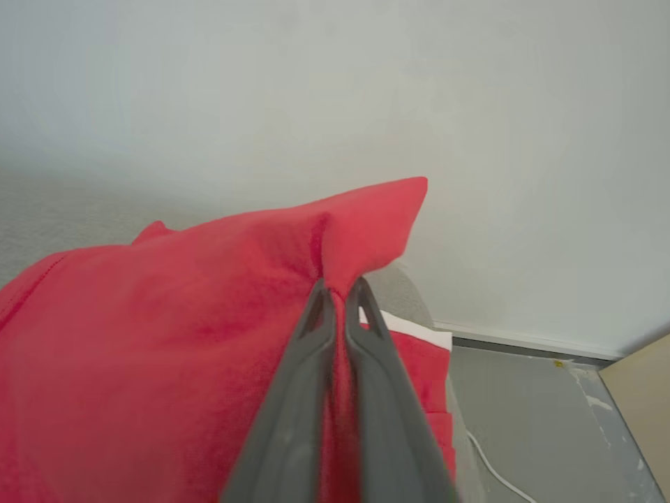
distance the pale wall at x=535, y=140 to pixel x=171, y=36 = 38.7 centimeters
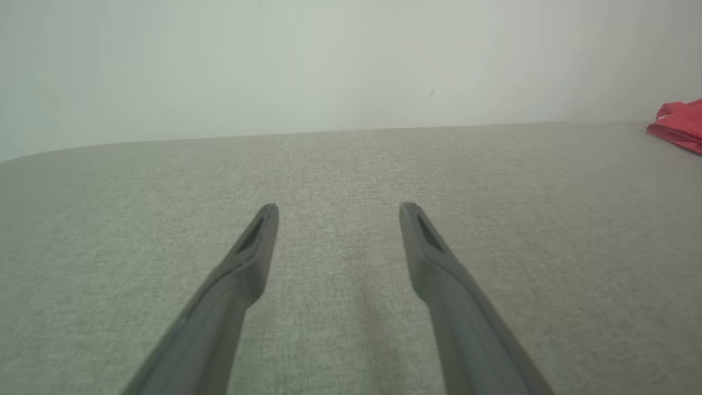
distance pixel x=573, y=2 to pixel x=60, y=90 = 79.4 centimeters
